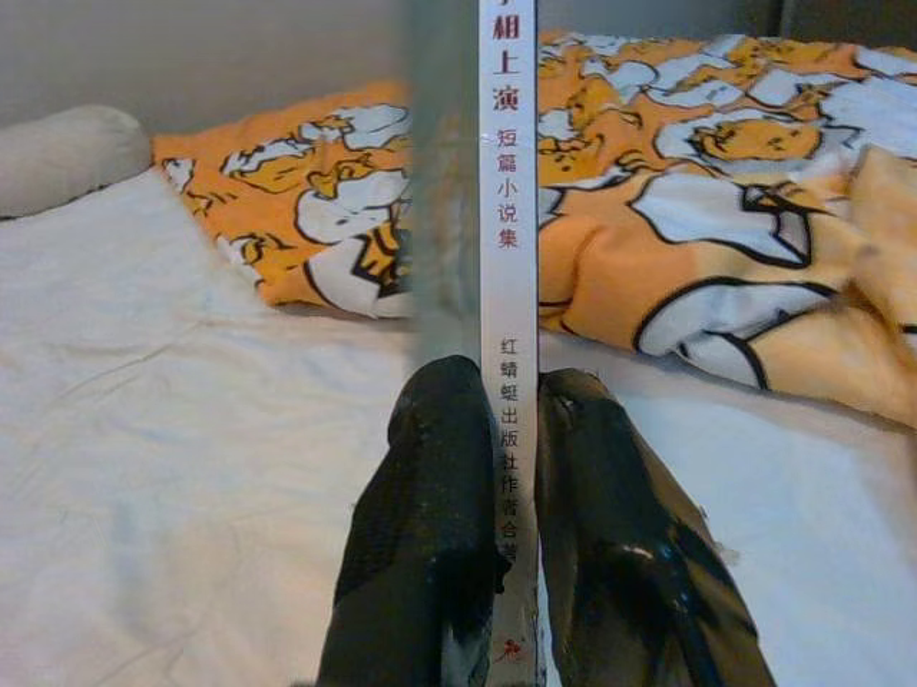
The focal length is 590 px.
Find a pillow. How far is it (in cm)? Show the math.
Location: (66, 152)
Edge pixels: (56, 114), (80, 197)
Size in pixels = sqrt((80 - 56)^2 + (197 - 114)^2) = 86 px
True size ≈ 13.7 cm
Depth = focal length * true size / size in pixels = 590 * 13.7 / 86 = 94.0 cm
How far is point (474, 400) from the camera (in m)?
0.08
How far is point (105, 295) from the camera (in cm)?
59.0
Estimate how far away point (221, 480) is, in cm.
35.9
